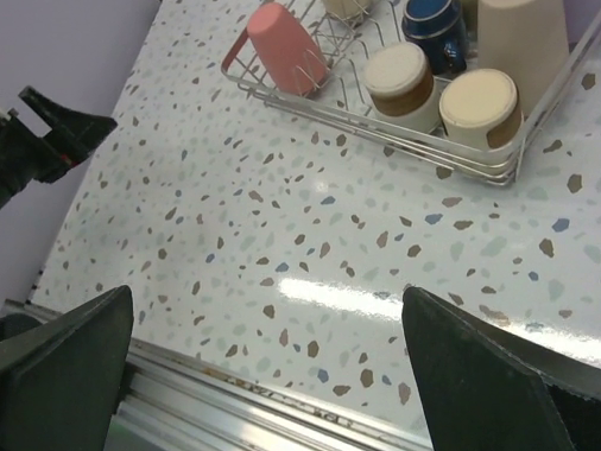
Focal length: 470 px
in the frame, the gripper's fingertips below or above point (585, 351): above
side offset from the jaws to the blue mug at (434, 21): right by 17.0 centimeters
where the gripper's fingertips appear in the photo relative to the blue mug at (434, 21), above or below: below
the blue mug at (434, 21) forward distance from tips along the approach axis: 40.2 centimeters
